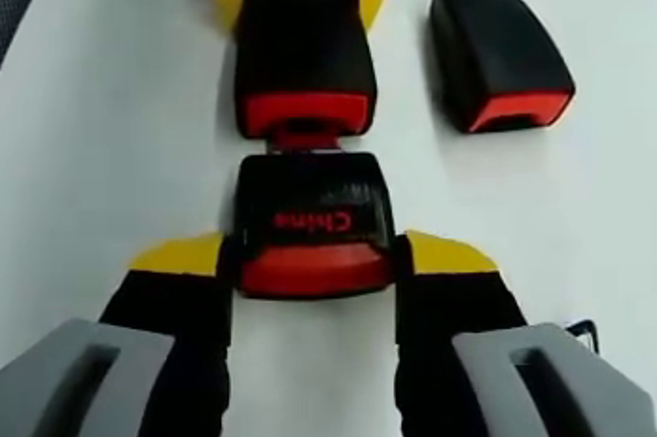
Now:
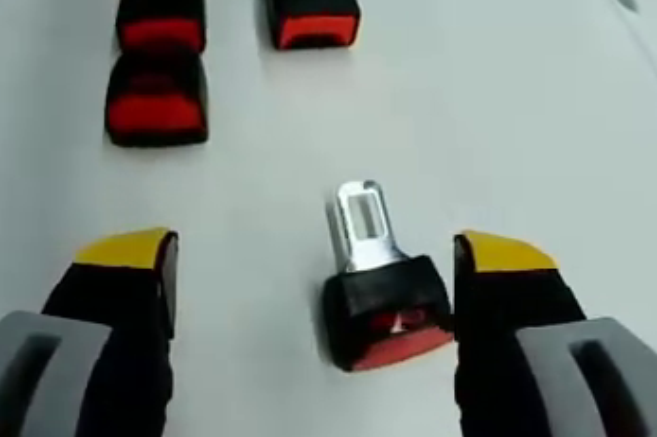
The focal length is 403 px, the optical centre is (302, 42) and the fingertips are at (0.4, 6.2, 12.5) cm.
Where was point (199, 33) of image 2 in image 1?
[366, 110]
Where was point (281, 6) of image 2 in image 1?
[480, 79]
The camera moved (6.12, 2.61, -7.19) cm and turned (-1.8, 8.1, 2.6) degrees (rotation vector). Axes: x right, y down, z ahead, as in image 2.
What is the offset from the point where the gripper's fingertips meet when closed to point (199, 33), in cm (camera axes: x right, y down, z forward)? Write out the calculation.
In image 1: (366, 110)
Lens distortion: small
With the camera's turn undone = (366, 110) rotated by (1.8, -8.1, -2.6) degrees = (311, 95)
Parallax in x = 311 - 199 = 112 px
Pixels from centre = 311 - 302 = 9 px
Depth = (focal length * move right - pixels from centre * move ahead) / parallax = (403 * 6.12 - 9 * (-7.19)) / 112 = (2466.36 - (-64.71)) / 112 = 2531.07 / 112 = 22.6 cm
Right of the camera = (x - centre x) * depth / focal length = (199 - 302) * 22.6 / 403 = -5.8 cm
Down from the camera = (y - centre y) * depth / focal length = (33 - 42) * 22.6 / 403 = -0.5 cm
Offset = (right, down, depth) - fingertips = (-5.8, -0.5, 22.6) - (0.4, 6.2, 12.5) = (-6.2, -6.7, 10.1) cm
Would the fingertips close on that exact spot? no
